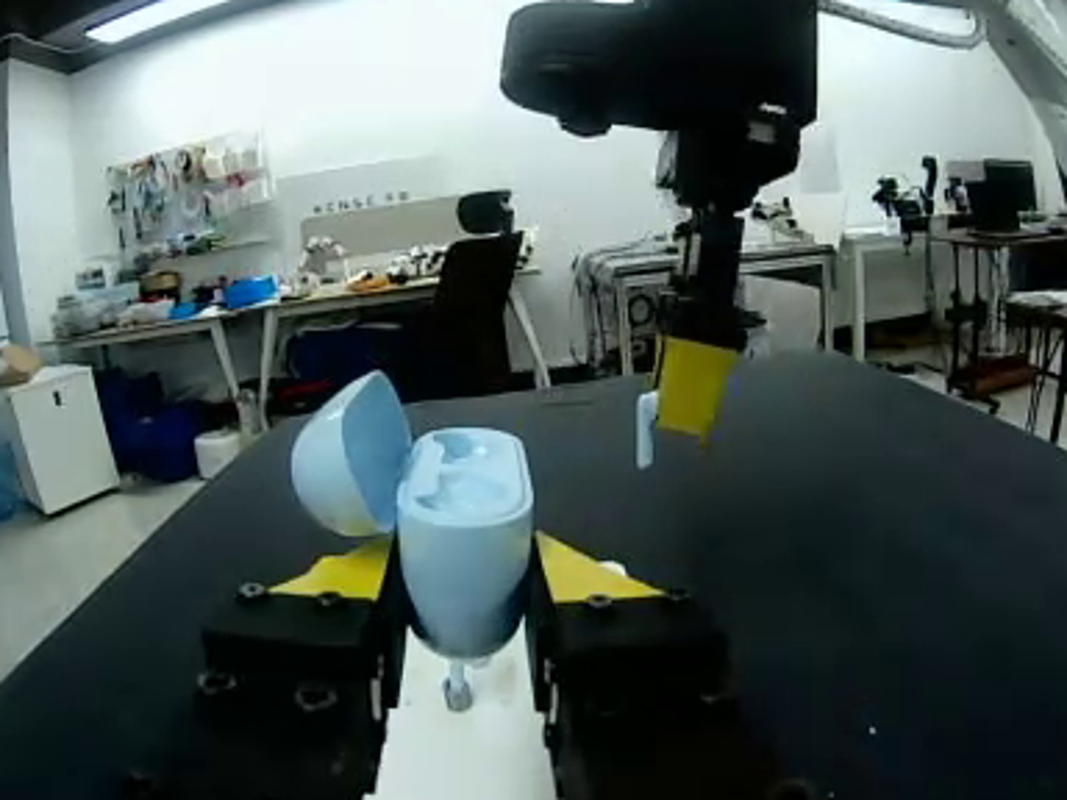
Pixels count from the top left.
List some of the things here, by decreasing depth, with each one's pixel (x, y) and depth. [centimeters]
- white desk: [212, 320]; 261.3 cm
- white desk: [334, 298]; 259.4 cm
- white desk: [779, 256]; 211.6 cm
- black office chair: [457, 345]; 210.7 cm

